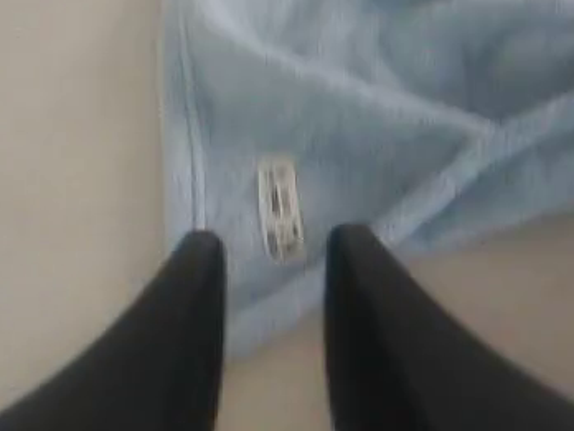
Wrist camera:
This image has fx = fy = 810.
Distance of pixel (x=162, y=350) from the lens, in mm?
83 mm.
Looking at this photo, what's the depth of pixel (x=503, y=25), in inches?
17.8 in.
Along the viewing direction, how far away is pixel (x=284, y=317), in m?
0.410 m.
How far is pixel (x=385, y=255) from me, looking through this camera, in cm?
10.5 cm.
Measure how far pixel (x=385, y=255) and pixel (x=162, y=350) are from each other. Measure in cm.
3.4 cm.
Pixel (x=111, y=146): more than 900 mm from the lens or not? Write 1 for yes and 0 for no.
0
